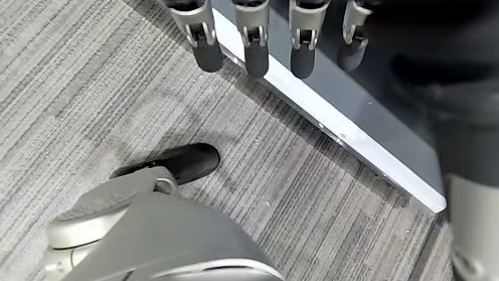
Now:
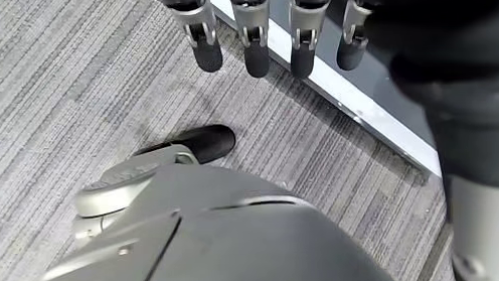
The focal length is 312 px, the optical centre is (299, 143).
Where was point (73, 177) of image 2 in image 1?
[50, 196]
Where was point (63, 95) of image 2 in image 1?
[44, 111]
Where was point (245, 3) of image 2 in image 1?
on the gripper
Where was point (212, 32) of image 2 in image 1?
on the gripper
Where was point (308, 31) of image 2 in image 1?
on the gripper
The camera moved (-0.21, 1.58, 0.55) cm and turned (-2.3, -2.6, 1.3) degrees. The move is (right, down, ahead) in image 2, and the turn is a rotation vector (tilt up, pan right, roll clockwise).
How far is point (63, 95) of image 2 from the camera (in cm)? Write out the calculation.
Match in image 1: (44, 111)
Lens distortion: small
Without the rotation = (44, 111) rotated by (2.3, 2.6, -1.3) degrees = (65, 105)
Disparity in y = 105 - 95 = 10 px
Pixels from centre = 105 - 143 = -38 px
Depth = (focal length × move down - pixels from centre × move ahead) / disparity = (312 × 1.58 - (-38) × 0.55) / 10 = (492.96 - (-20.9)) / 10 = 513.86 / 10 = 51.4 cm
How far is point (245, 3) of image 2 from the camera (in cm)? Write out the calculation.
Match in image 1: it moves with the camera, so can't triangulate
Depth by eye ≈ 14.7 cm
